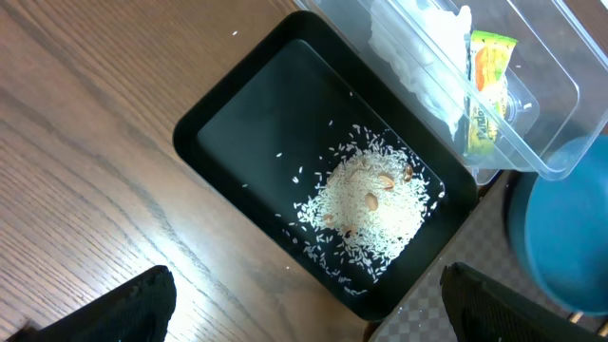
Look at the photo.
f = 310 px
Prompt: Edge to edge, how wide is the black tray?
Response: 19.5 cm

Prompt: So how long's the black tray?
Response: 28.2 cm

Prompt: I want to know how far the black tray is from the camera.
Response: 33.2 cm

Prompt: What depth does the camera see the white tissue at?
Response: 31.1 cm

